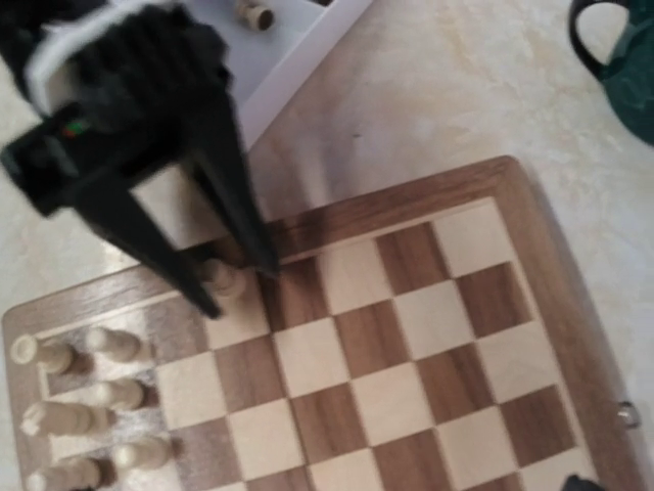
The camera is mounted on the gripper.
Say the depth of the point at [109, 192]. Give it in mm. 181 millimeters, roughly.
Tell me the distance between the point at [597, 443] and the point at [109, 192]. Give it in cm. They're about 23.1 centimeters apart.
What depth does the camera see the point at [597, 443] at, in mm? 211 millimeters.
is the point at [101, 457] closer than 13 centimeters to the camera nope
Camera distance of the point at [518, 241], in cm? Its depth is about 24.4 centimeters.
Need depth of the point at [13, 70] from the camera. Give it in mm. Estimated at 190 millimeters.
